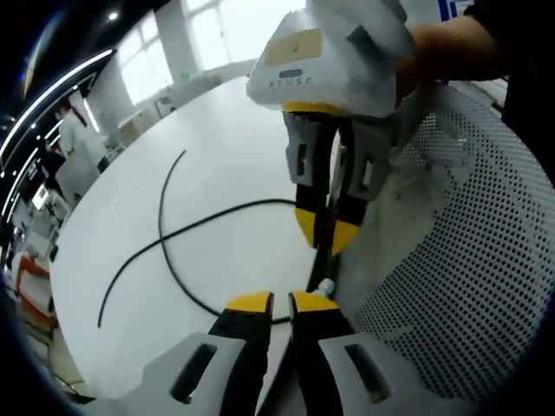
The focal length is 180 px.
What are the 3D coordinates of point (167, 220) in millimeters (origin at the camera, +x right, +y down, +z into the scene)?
(-231, 22, 326)

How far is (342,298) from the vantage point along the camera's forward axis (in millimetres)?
200

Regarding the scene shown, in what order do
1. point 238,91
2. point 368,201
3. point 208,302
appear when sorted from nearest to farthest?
point 368,201 < point 208,302 < point 238,91

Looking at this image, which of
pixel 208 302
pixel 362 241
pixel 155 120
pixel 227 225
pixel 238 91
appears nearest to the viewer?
pixel 208 302

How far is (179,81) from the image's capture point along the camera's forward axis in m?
2.074

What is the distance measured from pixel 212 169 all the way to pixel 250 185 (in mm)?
134

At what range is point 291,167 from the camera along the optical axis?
0.495 ft

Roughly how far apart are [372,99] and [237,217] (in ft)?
0.926

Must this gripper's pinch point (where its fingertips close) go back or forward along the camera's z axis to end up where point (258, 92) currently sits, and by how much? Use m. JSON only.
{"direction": "back", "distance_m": 0.050}

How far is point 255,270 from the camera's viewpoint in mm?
240

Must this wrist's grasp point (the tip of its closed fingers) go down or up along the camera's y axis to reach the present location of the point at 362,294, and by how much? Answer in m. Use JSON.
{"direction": "down", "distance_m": 0.048}

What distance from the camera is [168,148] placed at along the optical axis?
57.2cm

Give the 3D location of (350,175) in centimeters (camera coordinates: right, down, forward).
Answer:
(5.2, -2.5, 12.7)

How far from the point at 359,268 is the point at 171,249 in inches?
11.99

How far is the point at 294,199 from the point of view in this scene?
31.5 centimetres

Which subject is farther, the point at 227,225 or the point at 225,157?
the point at 225,157

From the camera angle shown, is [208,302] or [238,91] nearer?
[208,302]

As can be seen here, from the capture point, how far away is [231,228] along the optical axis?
29.3 centimetres

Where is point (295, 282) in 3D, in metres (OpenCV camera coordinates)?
(0.019, 0.093, 0.222)

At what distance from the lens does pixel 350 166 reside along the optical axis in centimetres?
12.6

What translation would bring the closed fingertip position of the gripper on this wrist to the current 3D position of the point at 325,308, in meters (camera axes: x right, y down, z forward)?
(0.020, -0.008, -0.033)

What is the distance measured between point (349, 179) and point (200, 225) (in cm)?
26.7

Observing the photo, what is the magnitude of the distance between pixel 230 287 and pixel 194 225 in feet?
0.462

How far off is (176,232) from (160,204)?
11.9 centimetres

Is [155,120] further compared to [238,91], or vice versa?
[155,120]

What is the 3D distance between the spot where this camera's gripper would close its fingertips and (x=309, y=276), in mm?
117

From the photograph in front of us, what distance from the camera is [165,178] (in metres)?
0.433
